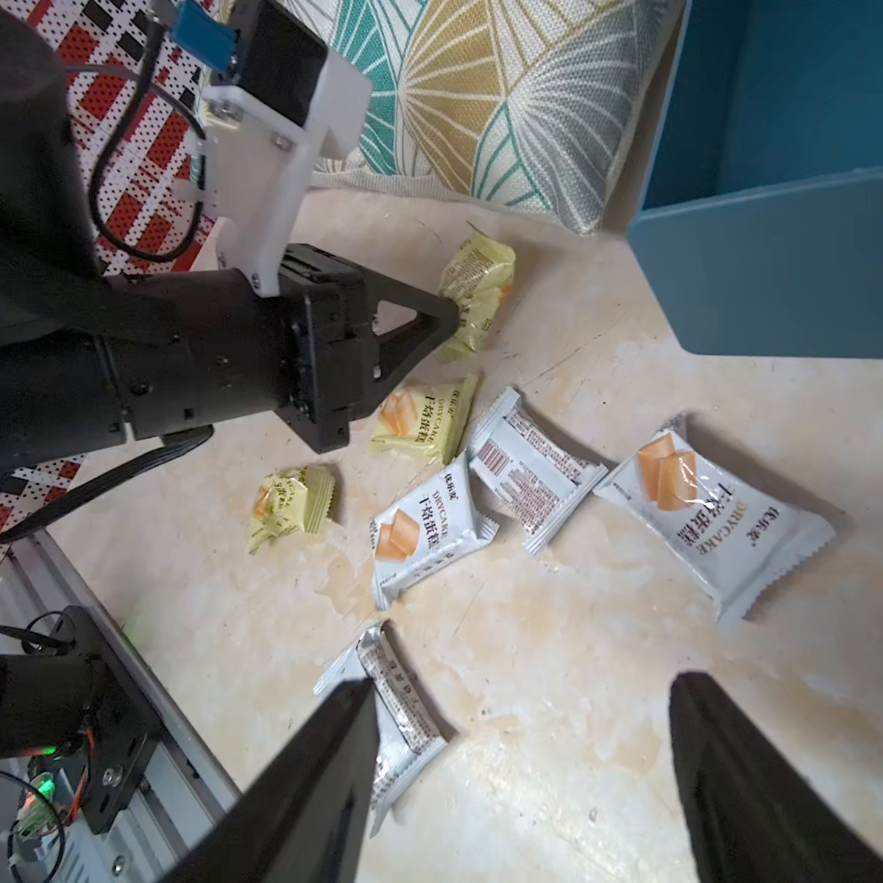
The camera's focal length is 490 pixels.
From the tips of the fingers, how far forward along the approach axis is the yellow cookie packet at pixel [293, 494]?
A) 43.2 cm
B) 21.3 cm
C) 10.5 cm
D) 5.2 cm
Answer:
B
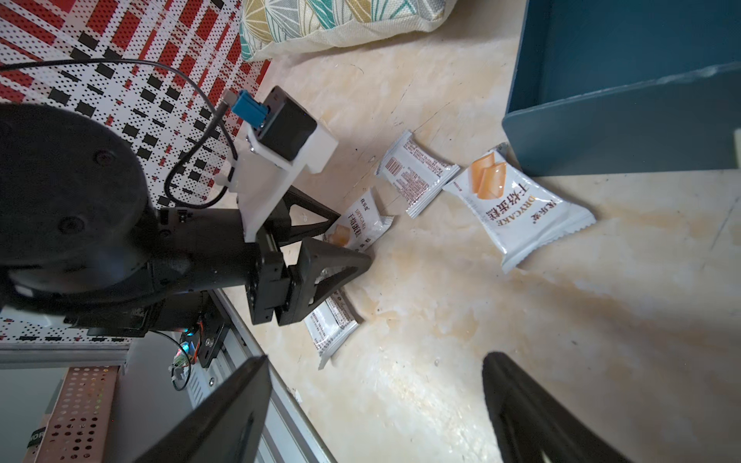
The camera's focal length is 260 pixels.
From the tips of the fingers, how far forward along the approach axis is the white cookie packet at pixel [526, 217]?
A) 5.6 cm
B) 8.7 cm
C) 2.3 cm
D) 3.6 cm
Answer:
B
